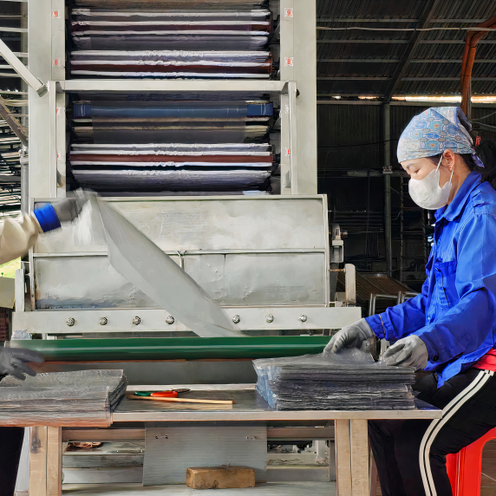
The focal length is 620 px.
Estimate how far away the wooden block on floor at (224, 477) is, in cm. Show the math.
Opposite edges: (185, 479), (254, 476)
Real size ≈ 28.3 cm
Size in pixels = √((254 − 185)² + (479 − 476)²) = 69 px
Distance from the camera = focal length × real size / size in pixels = 620 × 28.3 / 69 = 254.3 cm
